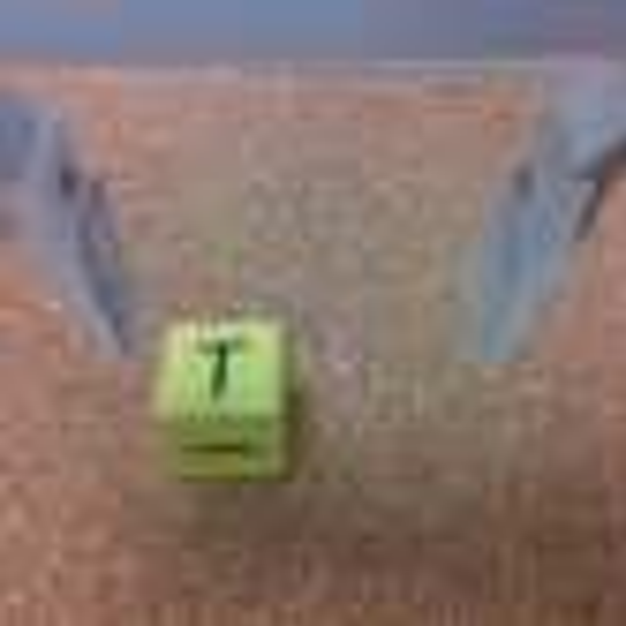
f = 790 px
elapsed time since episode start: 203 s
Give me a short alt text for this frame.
A wrist camera view of an open gripper above a small lettered cube on a speckled brown surface.
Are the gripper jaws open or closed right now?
The jaws are open, with a wide gap between them.
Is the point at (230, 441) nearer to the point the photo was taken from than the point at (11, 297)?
Yes.
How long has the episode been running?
It has been running for 203 s.
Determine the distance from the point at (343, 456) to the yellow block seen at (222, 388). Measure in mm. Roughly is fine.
Around 47 millimeters.
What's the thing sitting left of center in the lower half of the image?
A yellow-green cube marked T
